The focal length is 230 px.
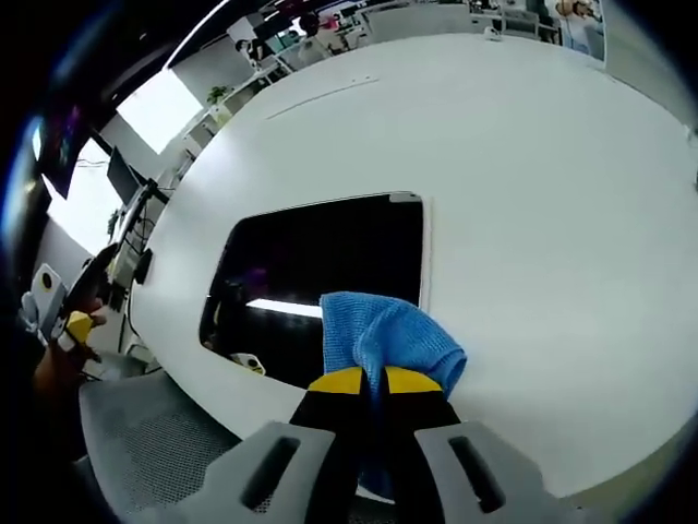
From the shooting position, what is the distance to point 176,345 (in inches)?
8.76

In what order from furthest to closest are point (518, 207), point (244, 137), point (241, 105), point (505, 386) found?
point (241, 105), point (244, 137), point (518, 207), point (505, 386)

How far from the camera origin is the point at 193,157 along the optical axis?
3305 millimetres

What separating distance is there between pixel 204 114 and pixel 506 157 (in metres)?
5.113

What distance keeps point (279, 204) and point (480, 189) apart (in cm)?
20.7

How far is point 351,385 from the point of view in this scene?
0.292 ft

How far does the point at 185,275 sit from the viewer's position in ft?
0.907

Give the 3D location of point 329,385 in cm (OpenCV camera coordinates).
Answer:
(-1.3, 5.2, 8.9)

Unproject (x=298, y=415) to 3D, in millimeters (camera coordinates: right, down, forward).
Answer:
(-23, 54, 69)

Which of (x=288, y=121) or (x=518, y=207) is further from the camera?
(x=288, y=121)

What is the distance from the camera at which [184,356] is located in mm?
207

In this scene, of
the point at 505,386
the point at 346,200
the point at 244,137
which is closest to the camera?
the point at 505,386

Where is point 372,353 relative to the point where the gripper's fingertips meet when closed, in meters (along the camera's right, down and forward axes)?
(-0.006, -0.013, -0.022)

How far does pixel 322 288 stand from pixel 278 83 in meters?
1.075

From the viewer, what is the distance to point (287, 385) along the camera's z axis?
0.147 m

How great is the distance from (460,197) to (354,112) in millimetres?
234

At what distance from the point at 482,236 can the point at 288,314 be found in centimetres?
15.7

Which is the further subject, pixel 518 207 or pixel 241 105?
pixel 241 105

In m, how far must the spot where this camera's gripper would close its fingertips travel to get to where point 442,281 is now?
0.064

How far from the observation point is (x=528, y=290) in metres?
0.119

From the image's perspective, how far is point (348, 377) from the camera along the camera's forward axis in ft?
0.314

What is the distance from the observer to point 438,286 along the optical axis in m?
0.142

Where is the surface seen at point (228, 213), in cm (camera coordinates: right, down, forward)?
(-19.5, -7.7, 29.1)

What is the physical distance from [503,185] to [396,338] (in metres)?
0.152

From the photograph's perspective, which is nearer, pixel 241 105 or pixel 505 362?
pixel 505 362

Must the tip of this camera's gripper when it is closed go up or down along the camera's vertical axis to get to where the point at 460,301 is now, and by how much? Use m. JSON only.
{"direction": "up", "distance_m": 0.033}

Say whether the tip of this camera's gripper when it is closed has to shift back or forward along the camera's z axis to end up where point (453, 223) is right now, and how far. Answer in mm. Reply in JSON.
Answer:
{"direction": "forward", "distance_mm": 30}
